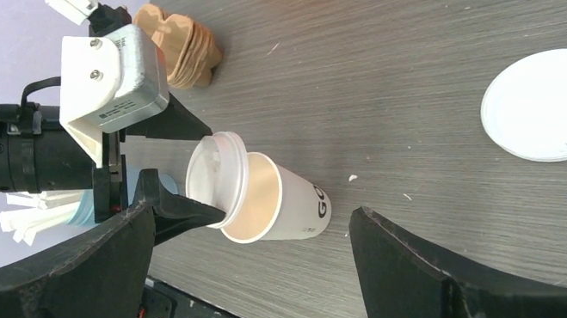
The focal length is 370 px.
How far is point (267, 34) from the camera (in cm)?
55.6
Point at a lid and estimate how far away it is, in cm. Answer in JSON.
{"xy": [556, 98], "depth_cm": 29.4}
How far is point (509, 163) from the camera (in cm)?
31.5
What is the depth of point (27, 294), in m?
0.068
